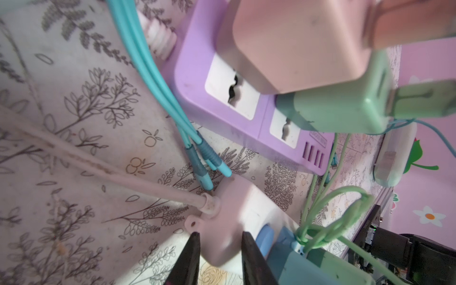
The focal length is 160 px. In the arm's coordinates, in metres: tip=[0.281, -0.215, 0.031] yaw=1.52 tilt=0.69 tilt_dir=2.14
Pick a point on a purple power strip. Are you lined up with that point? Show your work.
Purple power strip: pixel (222, 99)
Where the gripper would land, going straight down: (219, 241)
Gap right in the image ≈ -0.005 m
Gap up in the image ≈ 0.075 m
Image right, in the arm's axes = (cos(yaw), sin(yaw)) = (cos(1.52), sin(1.52)) = (0.051, 0.999)
Image up, in the arm's axes = (-sin(yaw), cos(yaw)) = (-0.999, 0.051)
Move = gap right * image right + gap up * image up = -0.005 * (0.051, 0.999) + 0.075 * (-0.999, 0.051) = (-0.075, -0.001) m
New position = tip + move = (0.281, -0.215) + (-0.075, -0.001) = (0.206, -0.216) m
Length of the move = sqrt((-0.075)^2 + (-0.001)^2) = 0.075 m
Lined up (within 0.02 m)? 0.075 >= 0.02, so no
